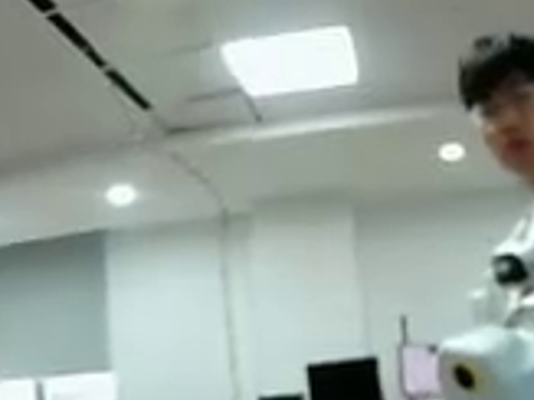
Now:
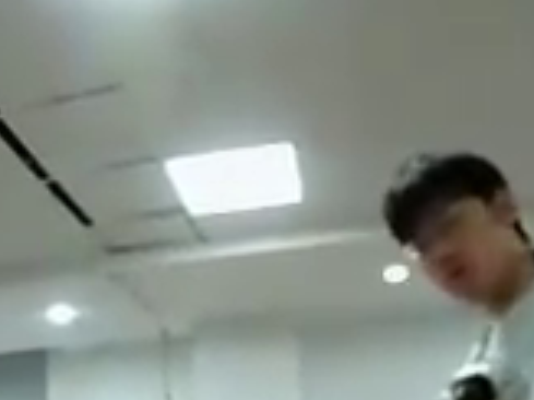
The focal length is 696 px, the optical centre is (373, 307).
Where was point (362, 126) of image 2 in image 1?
[417, 10]
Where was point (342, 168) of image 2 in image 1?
[397, 50]
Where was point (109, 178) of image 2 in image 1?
[167, 64]
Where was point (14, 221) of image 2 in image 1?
[73, 108]
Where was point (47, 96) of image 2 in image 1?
out of view
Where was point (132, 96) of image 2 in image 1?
out of view
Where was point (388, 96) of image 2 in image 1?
out of view
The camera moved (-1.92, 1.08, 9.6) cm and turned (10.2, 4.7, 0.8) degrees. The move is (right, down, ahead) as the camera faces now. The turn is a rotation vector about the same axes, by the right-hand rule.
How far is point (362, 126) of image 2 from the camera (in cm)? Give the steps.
In image 1: (417, 10)
Lens distortion: too large to triangulate
Depth ~ 293.6 cm
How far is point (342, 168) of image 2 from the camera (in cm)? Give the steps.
In image 1: (397, 50)
Lens distortion: too large to triangulate
Depth ~ 327.7 cm
